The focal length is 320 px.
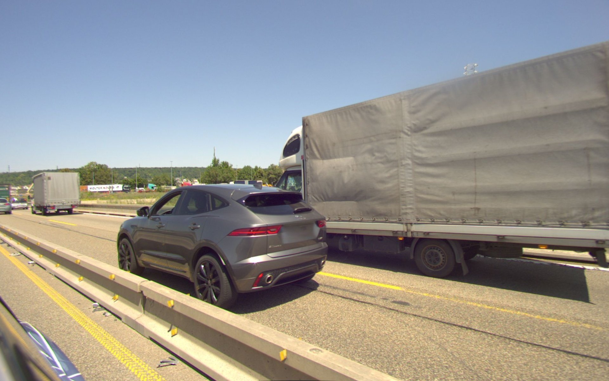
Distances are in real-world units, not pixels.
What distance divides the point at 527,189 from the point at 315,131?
4.10 meters

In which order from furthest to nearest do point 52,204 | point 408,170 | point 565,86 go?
point 52,204, point 408,170, point 565,86

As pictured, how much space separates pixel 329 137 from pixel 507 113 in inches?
122

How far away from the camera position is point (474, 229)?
15.9 ft

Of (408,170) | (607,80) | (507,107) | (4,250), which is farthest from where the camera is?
(4,250)

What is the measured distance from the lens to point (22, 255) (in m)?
7.99

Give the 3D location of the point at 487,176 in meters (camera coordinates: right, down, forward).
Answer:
(2.82, -0.19, 4.74)

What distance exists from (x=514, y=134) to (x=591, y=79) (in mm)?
993

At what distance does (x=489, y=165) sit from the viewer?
185 inches

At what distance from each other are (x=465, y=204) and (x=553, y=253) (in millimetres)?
1485

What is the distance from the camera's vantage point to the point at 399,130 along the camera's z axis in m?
5.63

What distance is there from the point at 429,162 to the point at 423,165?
106 millimetres

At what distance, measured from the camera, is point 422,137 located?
5.32 m

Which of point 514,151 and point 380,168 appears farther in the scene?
point 380,168

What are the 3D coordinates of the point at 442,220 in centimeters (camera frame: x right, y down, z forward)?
(232, 49, 515)

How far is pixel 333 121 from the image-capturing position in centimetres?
650

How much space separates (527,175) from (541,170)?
160 mm

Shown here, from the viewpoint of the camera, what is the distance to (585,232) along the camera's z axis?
13.1ft

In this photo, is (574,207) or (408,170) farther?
(408,170)

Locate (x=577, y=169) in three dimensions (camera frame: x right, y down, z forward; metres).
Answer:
(3.58, -0.25, 4.08)

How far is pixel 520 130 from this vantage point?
448 centimetres

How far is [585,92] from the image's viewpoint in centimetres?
401
